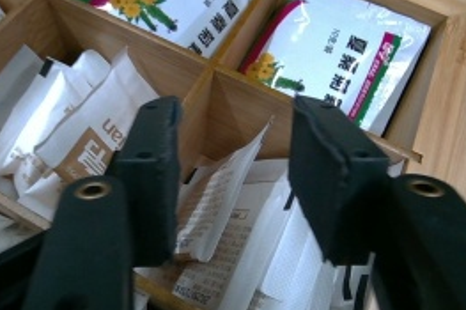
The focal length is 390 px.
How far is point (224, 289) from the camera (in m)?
0.110
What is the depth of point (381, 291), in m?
0.073
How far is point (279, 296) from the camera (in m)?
0.105
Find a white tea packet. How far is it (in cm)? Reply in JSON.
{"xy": [87, 137], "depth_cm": 12.6}
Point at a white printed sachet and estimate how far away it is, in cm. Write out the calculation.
Location: (335, 50)
Opposite edges: (272, 21), (406, 82)
Size in pixels = sqrt((406 - 272)^2 + (82 - 21)^2) = 147 px
Physical size: about 5.9 cm
Depth = focal length * physical size / size in pixels = 390 * 5.9 / 147 = 15.7 cm
